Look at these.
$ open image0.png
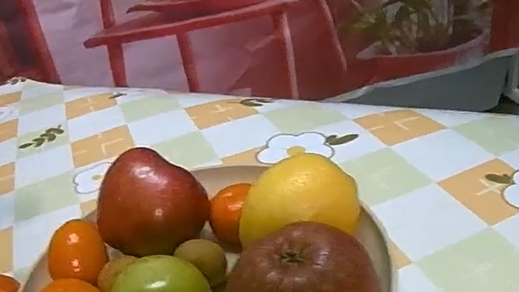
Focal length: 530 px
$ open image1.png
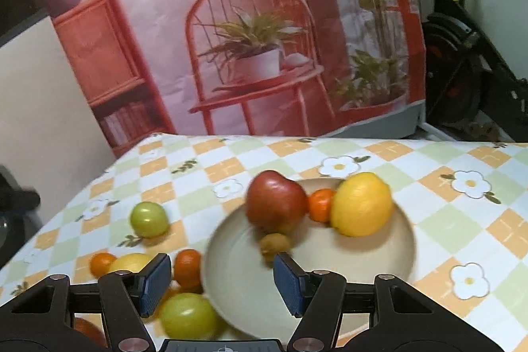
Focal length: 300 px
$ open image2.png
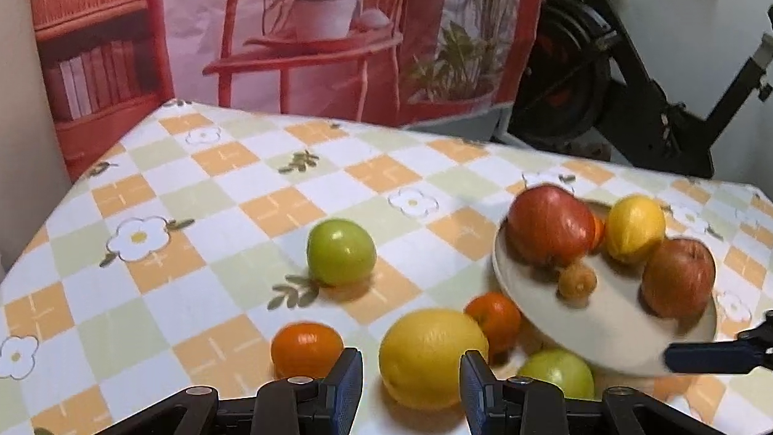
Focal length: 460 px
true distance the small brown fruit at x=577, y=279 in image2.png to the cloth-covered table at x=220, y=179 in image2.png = 12.5 inches
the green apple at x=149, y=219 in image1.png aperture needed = 2.0 inches
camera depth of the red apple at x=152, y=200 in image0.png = 10.6 inches
